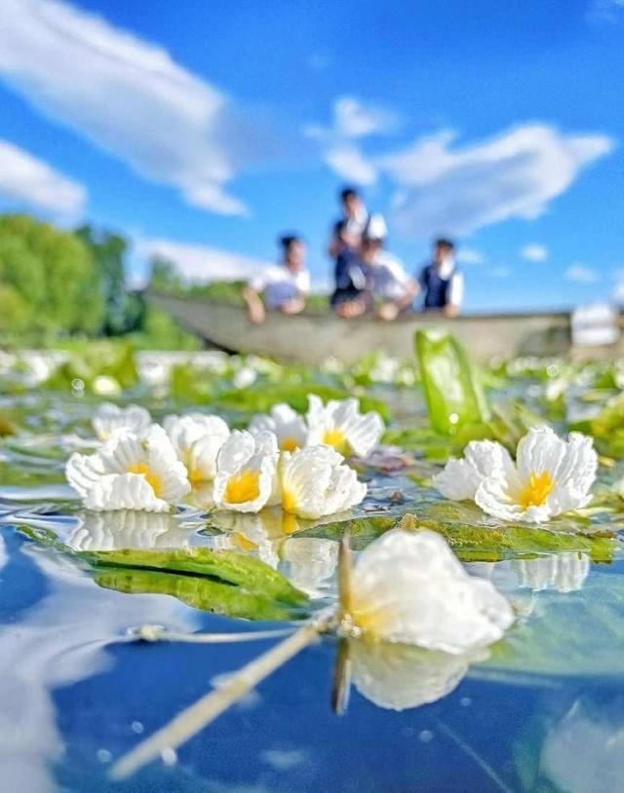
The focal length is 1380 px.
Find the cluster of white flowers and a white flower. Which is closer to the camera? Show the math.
Cluster of white flowers: pixel (226, 460), depth ≈ 46.2 cm
White flower: pixel (422, 595), depth ≈ 30.9 cm
Depths: 30.9 < 46.2
Closer to the camera: white flower
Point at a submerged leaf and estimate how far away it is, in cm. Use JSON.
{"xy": [204, 569], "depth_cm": 37.5}
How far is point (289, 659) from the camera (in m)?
0.310
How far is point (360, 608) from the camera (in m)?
0.320
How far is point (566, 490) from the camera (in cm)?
46.9
